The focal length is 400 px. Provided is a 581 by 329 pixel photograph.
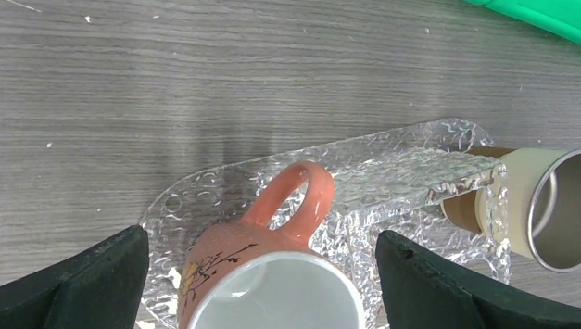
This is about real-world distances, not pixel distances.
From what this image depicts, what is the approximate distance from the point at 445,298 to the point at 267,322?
0.487 feet

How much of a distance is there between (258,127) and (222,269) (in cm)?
12.1

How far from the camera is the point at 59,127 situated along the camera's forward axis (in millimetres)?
218

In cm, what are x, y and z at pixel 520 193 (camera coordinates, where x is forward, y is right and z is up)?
(24.3, 13.6, -1.7)

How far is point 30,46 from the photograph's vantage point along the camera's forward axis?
209 millimetres

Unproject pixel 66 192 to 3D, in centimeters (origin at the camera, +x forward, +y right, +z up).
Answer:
(22.3, -13.0, -1.6)

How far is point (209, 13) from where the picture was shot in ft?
0.79

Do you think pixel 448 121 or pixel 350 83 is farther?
pixel 448 121

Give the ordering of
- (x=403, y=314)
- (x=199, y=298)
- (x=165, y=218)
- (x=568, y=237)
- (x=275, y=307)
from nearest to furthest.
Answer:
1. (x=403, y=314)
2. (x=199, y=298)
3. (x=275, y=307)
4. (x=165, y=218)
5. (x=568, y=237)

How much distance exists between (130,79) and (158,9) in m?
0.04

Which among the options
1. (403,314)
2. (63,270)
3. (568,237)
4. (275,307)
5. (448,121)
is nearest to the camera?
(63,270)

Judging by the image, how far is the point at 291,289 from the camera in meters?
0.21

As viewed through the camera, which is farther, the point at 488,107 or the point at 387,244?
the point at 488,107

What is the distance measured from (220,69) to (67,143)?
0.10 meters

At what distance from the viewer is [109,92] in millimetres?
226

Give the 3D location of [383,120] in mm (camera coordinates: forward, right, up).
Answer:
(295, 66, 31)

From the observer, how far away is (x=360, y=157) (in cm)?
28.9

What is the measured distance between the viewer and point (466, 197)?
0.28 meters

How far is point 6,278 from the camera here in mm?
217

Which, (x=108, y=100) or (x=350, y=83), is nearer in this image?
(x=108, y=100)

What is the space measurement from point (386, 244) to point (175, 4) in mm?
184

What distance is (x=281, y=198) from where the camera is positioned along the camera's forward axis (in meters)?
0.23

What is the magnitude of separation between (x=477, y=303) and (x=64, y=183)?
0.725 ft
